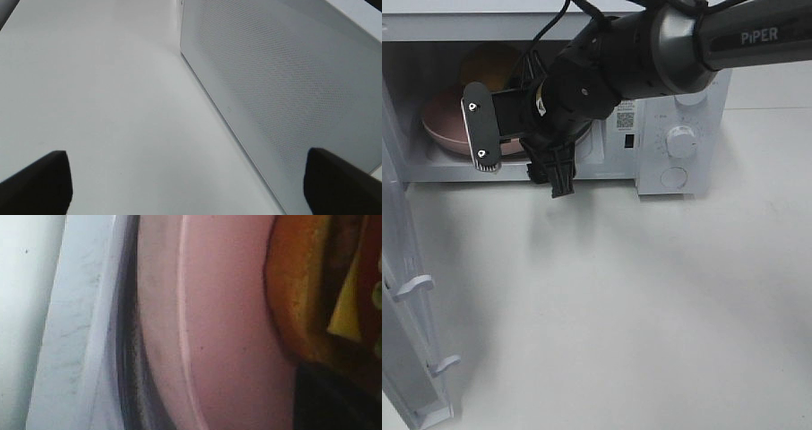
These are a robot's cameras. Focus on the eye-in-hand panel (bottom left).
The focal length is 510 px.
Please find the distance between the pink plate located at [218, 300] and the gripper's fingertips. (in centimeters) 10.1 cm
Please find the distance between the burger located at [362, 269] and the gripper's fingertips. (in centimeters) 12.0 cm
